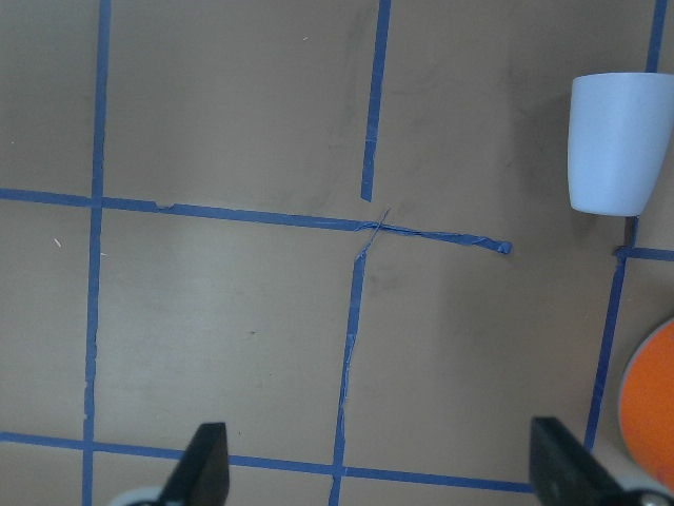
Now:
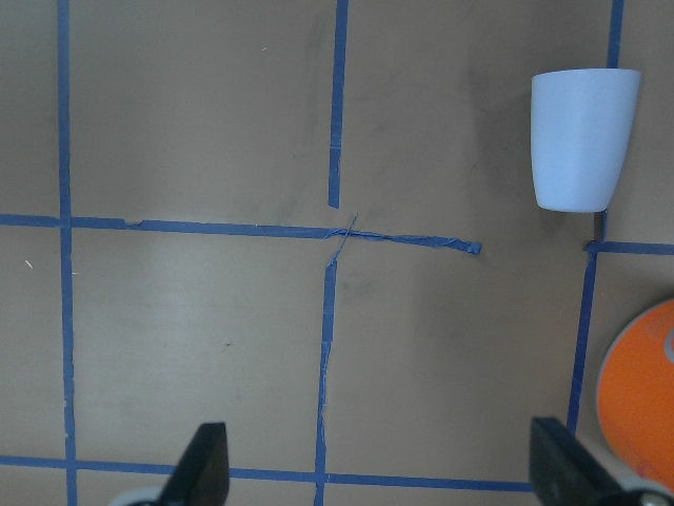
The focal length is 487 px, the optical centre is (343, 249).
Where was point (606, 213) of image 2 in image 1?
[637, 219]
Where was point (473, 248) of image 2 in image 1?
[503, 247]
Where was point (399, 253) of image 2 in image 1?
[429, 249]
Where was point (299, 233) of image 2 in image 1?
[330, 224]
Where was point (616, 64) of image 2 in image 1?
[655, 70]
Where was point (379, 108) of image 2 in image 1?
[417, 103]
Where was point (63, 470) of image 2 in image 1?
[80, 451]
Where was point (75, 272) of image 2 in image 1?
[103, 253]
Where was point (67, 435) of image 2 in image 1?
[86, 417]
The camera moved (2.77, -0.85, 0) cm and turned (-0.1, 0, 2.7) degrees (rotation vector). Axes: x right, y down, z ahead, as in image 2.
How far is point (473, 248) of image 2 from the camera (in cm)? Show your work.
In image 1: (503, 247)
Lens distortion: small
Corrected for the turn = (503, 247) rotated by (0.1, 0, -2.7) degrees = (503, 239)
Shift in x = 503 - 473 = 30 px
Pixels from centre = 503 - 343 = 160 px
Depth = (focal length × move right - pixels from centre × move ahead) / shift = (487 × 2.77 - 160 × 0) / 30 = (1348.99 - 0) / 30 = 1348.99 / 30 = 45.0 cm
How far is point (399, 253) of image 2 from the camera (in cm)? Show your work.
In image 1: (429, 249)
Lens distortion: small
Corrected for the turn = (429, 249) rotated by (0.1, 0, -2.7) degrees = (429, 244)
Shift in x = 429 - 399 = 30 px
Pixels from centre = 429 - 343 = 86 px
Depth = (focal length × move right - pixels from centre × move ahead) / shift = (487 × 2.77 - 86 × 0) / 30 = (1348.99 - 0) / 30 = 1348.99 / 30 = 45.0 cm
